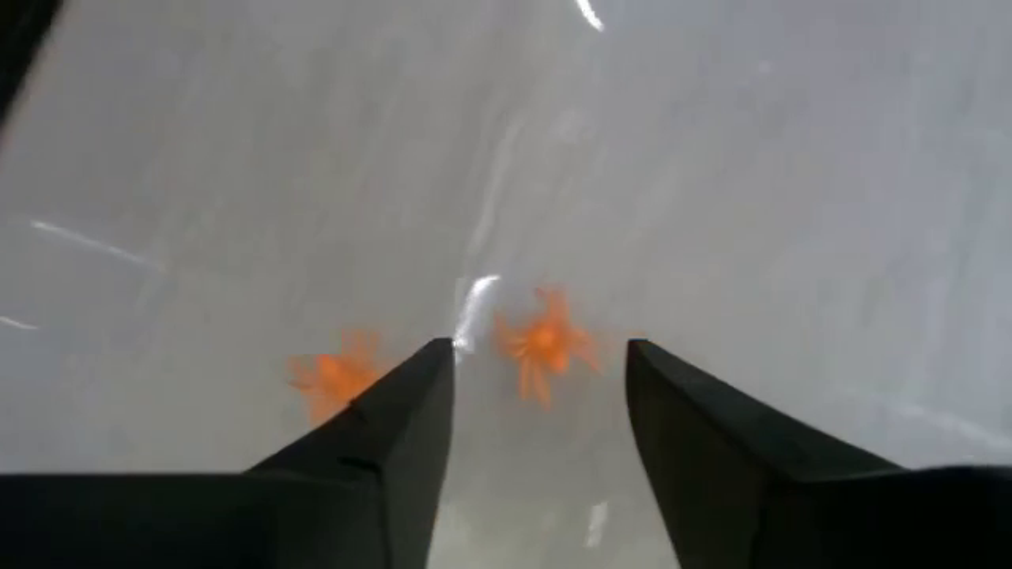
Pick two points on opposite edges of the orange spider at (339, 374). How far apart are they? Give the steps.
Real size ≈ 2.4 cm
Opposite edges: (303, 392), (374, 358)
Apparent size = √((374 - 303)² + (392 - 358)²) = 79 px
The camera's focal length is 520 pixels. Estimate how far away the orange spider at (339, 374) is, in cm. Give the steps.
Distance from the camera = focal length · real size / apparent size = 520 · 2.4 / 79 = 15.8 cm
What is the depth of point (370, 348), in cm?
15.7
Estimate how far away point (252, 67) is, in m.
0.174
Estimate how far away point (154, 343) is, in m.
0.159
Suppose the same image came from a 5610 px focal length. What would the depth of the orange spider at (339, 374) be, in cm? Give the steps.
Distance from the camera = focal length · real size / apparent size = 5610 · 2.4 / 79 = 170.4 cm
